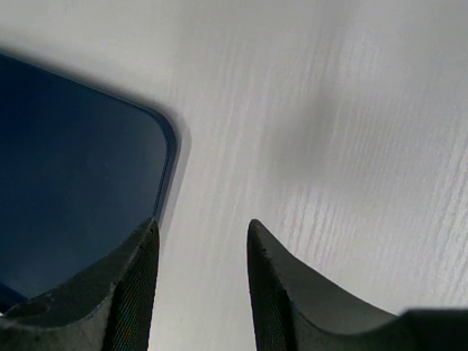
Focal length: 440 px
<question>Which side of the fingers is the lid at [48, 168] on, and how far over? Round it.</question>
<answer>10 cm left.</answer>
<question>Tell me the along-axis distance from the gripper's tips to the lid at [48, 168]. Round it.</question>
<answer>Around 11 cm forward.</answer>
